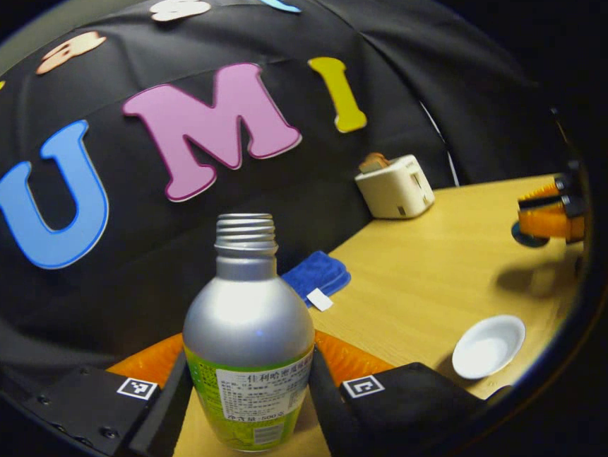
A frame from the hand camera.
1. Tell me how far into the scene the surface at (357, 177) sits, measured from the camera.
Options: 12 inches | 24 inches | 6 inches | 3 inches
24 inches
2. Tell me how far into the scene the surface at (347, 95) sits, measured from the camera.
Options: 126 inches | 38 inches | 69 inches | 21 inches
21 inches
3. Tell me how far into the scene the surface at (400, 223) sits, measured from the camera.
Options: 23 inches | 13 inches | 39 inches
23 inches
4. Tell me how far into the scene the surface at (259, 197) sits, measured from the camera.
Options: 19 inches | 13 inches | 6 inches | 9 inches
19 inches
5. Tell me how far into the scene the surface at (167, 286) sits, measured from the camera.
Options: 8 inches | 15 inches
15 inches
